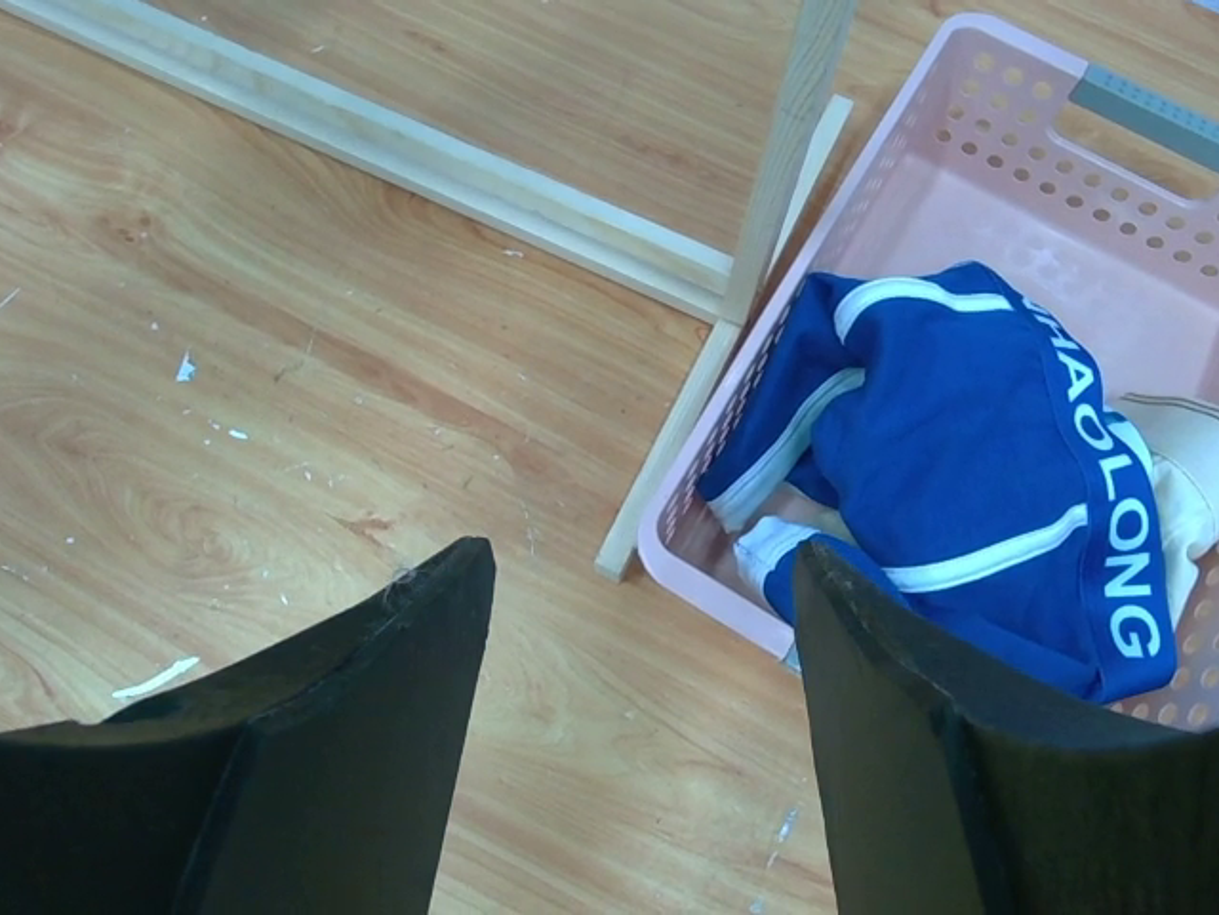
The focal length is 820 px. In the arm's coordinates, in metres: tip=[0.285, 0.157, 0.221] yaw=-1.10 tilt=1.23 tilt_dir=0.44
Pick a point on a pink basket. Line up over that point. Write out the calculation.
Pink basket: pixel (1212, 294)
Spot straight below the gripper: (625, 675)
Offset right in the image ≈ 0.291 m
Offset up in the image ≈ 0.185 m
Image right, in the arm's axes = (cos(yaw), sin(yaw)) = (cos(-1.10), sin(-1.10)) = (0.454, -0.891)
Image up, in the arm's axes = (-sin(yaw), cos(yaw)) = (0.891, 0.454)
Move = offset right * image right + offset up * image up = 0.291 * (0.454, -0.891) + 0.185 * (0.891, 0.454) = (0.297, -0.175) m
New position = tip + move = (0.285, 0.157) + (0.297, -0.175) = (0.582, -0.018) m
Length of the move = sqrt(0.297^2 + (-0.175)^2) = 0.345 m
Lined up before the move (within 0.02 m)? 0.345 >= 0.02, so no
